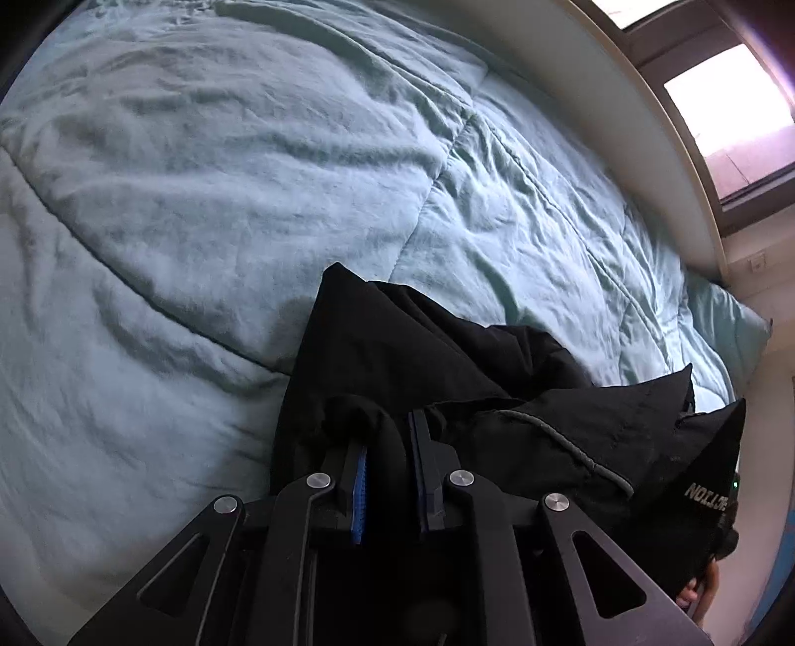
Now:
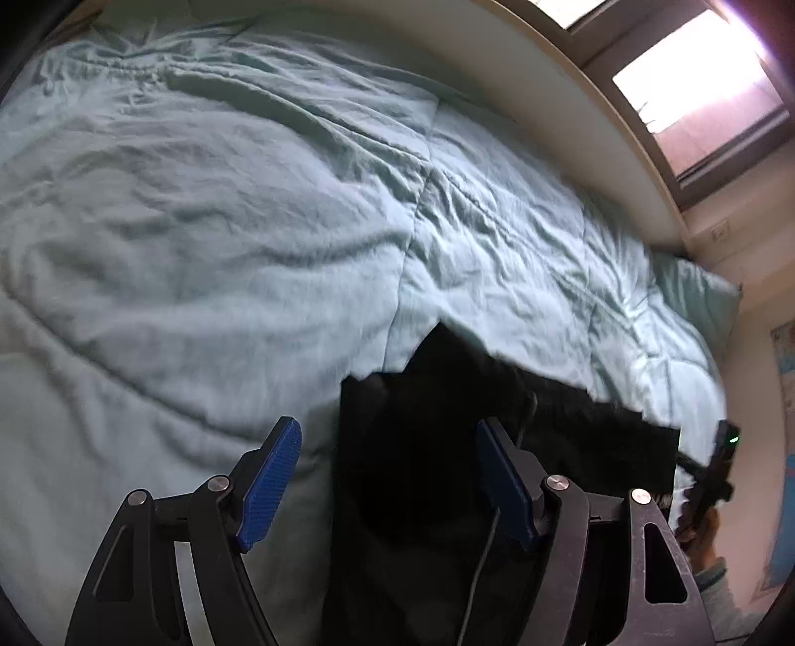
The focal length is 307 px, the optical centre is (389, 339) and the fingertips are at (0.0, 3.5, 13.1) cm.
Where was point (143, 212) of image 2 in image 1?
[161, 93]
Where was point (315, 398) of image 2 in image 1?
[292, 293]
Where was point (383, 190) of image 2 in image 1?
[418, 117]
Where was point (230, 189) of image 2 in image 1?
[254, 81]
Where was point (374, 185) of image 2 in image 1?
[409, 110]
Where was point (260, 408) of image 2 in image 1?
[218, 287]
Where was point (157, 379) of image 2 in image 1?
[115, 239]
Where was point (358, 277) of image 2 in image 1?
[376, 185]
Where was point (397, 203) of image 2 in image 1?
[431, 134]
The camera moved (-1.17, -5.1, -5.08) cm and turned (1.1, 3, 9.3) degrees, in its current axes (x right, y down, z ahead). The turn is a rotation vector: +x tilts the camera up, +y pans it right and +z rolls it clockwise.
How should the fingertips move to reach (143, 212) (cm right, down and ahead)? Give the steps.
Match in image 1: (161, 93)
Lens distortion: too large to triangulate
Estimated depth ≈ 16.5 cm
Right of the camera ≈ -19.1 cm
Down from the camera ≈ -9.9 cm
From the fingertips = (right, down, depth) - fingertips = (-19.1, -9.9, 16.5) - (0.0, 3.5, 13.1) = (-19.1, -13.4, 3.4) cm
If I closed now, would that point be between the fingertips? no
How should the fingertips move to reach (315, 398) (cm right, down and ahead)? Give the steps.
Match in image 1: (292, 293)
Lens distortion: small
Corrected for the turn = (292, 293) rotated by (-1.1, -3, -9.3) degrees = (268, 316)
Parallax in y = 316 - 398 = -82 px
Pixels from centre = 316 - 339 = -23 px
Depth = (focal length * move down - pixels from centre * move ahead) / parallax = (307 * (-5.1) - (-23) * (-5.08)) / (-82) = (-1565.7 - 116.84) / (-82) = -1682.54 / (-82) = 20.5 cm
Right of the camera ≈ -5.1 cm
Down from the camera ≈ 4.1 cm
From the fingertips = (right, down, depth) - fingertips = (-5.1, 4.1, 20.5) - (0.0, 3.5, 13.1) = (-5.1, 0.6, 7.4) cm
If I closed now, would that point be between the fingertips? no
